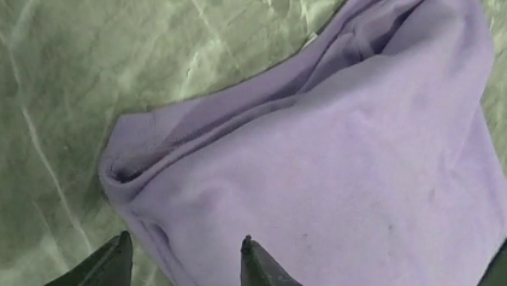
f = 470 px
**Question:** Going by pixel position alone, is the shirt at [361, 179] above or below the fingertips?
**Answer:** above

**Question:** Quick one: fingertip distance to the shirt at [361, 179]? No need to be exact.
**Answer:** 12 centimetres

